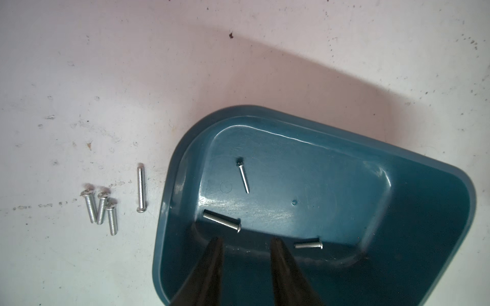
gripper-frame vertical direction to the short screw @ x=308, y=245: down
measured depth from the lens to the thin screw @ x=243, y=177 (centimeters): 17.8
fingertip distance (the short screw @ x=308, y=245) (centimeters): 14.6
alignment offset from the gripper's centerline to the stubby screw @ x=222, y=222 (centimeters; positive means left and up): [+2.5, -6.3]
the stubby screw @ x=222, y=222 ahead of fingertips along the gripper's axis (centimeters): 7.3
